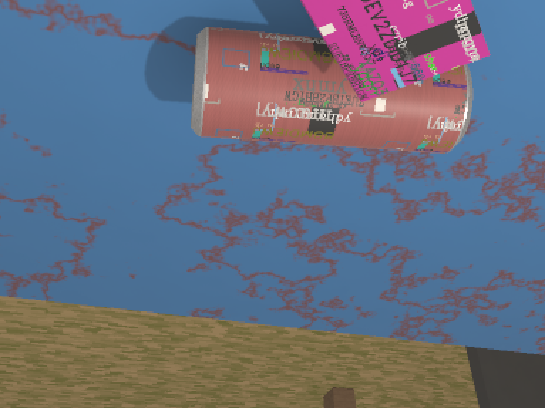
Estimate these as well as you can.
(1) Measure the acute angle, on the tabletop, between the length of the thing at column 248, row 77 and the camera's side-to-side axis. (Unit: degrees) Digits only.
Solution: 8
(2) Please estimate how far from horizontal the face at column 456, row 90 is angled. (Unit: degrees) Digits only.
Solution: 58
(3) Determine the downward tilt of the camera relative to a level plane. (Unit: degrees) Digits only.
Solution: 36
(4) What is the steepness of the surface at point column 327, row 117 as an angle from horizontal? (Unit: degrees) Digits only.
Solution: 18
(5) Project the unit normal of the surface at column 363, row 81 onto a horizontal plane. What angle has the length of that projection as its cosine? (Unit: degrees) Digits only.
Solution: 90
